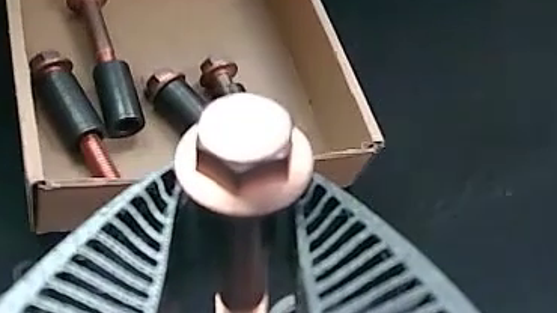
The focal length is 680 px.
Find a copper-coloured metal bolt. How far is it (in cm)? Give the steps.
Position in the image: (217, 74)
Edge pixels: (201, 80), (236, 72)
Size in the image = √((236 − 201)² + (80 − 72)²) = 36 px
Real size ≈ 1.9 cm
Distance = focal length × real size / size in the image = 680 × 1.9 / 36 = 35.9 cm
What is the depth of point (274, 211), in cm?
10.4
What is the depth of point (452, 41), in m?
0.457
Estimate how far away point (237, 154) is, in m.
0.105
